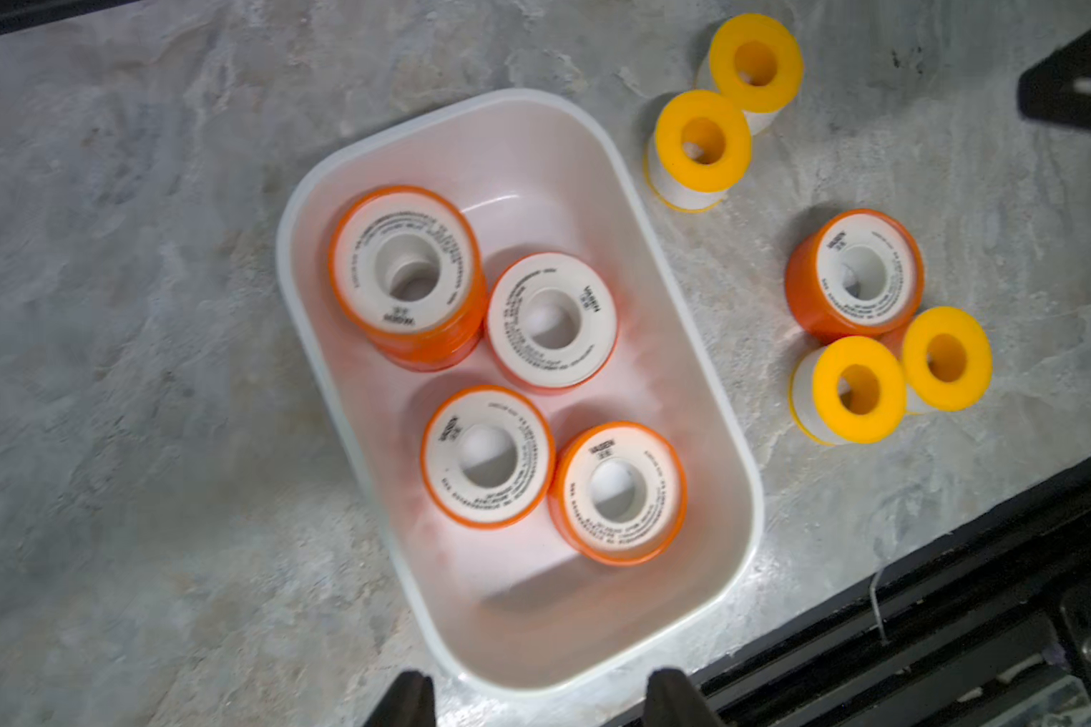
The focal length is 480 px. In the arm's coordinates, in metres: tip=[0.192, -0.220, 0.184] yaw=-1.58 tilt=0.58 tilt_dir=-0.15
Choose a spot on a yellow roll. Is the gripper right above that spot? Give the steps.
Yellow roll: pixel (943, 350)
Going straight down, the gripper lands at: (512, 545)
Offset right in the image: about 0.255 m
Offset up in the image: about 0.105 m
Image right, in the arm's axes = (cos(yaw), sin(yaw)) = (cos(-1.58), sin(-1.58)) = (-0.009, -1.000)
Image up, in the arm's axes = (-sin(yaw), cos(yaw)) = (1.000, -0.009)
Move = offset right * image right + offset up * image up = 0.255 * (-0.009, -1.000) + 0.105 * (1.000, -0.009) = (0.103, -0.256) m
Target = tip + move = (0.192, -0.220) + (0.103, -0.256) = (0.295, -0.476) m
Length of the move = sqrt(0.103^2 + (-0.256)^2) = 0.276 m
Lined up (within 0.02 m)? 0.276 >= 0.02, so no
